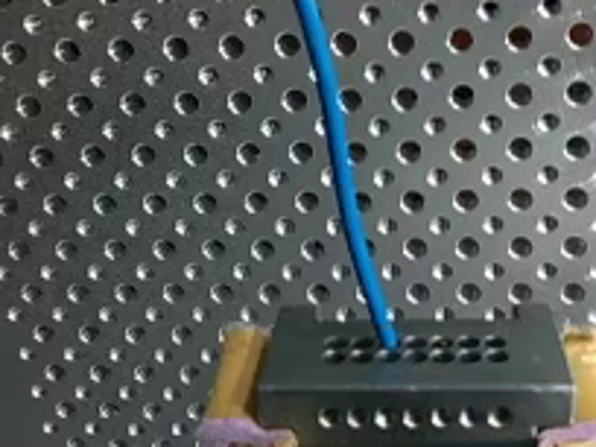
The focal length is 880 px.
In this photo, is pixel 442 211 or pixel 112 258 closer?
pixel 442 211

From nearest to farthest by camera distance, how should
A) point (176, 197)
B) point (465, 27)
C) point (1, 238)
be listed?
point (465, 27), point (176, 197), point (1, 238)

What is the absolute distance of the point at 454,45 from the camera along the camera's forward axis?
0.970ft

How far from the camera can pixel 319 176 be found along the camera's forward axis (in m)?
0.323

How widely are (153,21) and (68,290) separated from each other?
0.122 meters

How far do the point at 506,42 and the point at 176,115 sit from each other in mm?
121

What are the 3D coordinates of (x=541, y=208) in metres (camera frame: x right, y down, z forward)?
(0.088, -0.005, 0.311)

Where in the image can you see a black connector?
(413, 363)

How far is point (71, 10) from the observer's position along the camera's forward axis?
31.6cm

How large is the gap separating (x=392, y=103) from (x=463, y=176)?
37 mm

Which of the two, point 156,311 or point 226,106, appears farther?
point 156,311

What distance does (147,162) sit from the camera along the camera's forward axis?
13.37 inches

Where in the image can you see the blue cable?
(331,121)

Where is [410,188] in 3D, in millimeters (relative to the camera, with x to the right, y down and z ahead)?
(41, -13, 319)

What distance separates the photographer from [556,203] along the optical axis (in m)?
0.309

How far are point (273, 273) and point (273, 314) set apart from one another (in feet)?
0.065

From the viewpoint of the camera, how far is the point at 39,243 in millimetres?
364

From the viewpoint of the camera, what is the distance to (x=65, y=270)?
1.204 ft

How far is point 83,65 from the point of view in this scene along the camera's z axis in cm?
32.4
